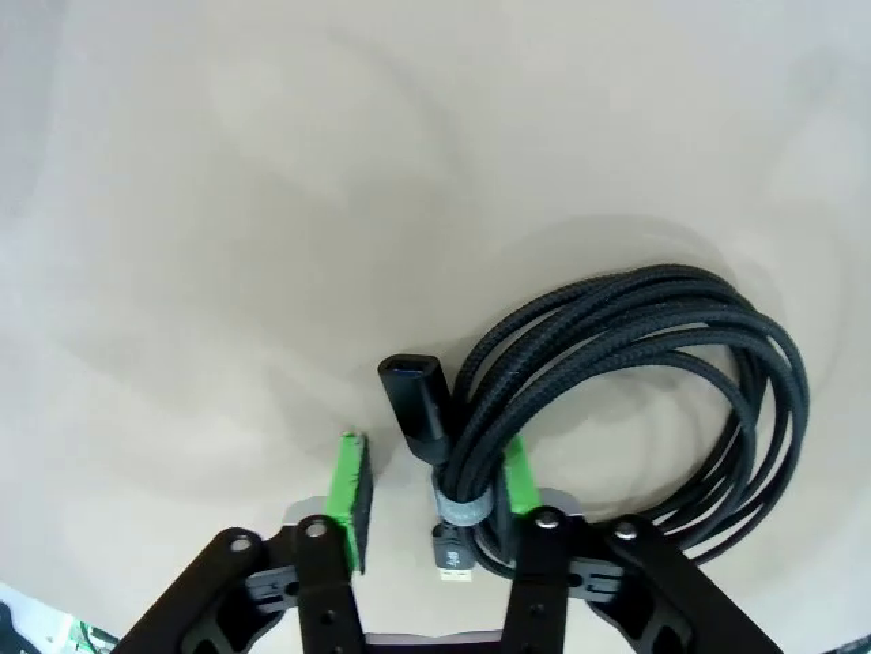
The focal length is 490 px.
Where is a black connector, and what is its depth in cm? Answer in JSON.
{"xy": [413, 378], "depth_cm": 12.9}
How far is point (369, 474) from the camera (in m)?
0.152
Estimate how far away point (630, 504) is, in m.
0.171
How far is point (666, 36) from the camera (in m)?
0.100
